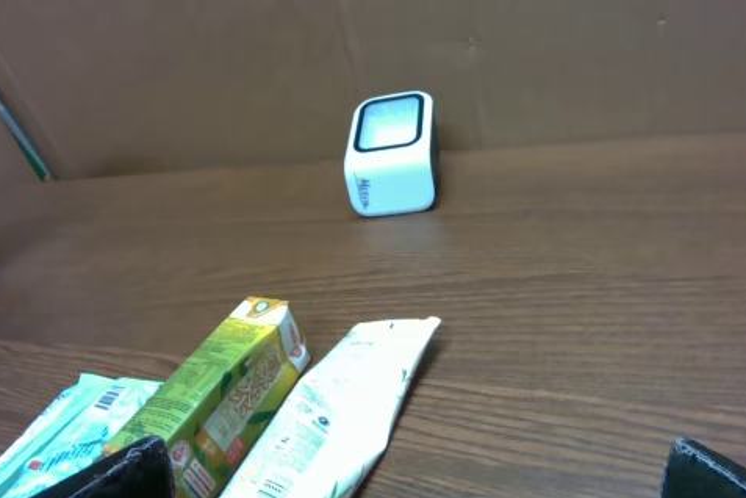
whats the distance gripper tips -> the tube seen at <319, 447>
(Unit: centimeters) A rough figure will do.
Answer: Approximately 19 cm.
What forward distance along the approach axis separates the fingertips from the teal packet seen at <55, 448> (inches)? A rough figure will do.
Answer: Approximately 7 in.
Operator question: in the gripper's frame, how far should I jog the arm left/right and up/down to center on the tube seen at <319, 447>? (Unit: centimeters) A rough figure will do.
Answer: Left: 5 cm, then down: 12 cm.
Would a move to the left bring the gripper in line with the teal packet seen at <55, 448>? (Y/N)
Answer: Y.
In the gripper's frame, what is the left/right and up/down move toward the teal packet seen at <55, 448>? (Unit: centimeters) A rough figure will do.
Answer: Left: 23 cm, then down: 16 cm.
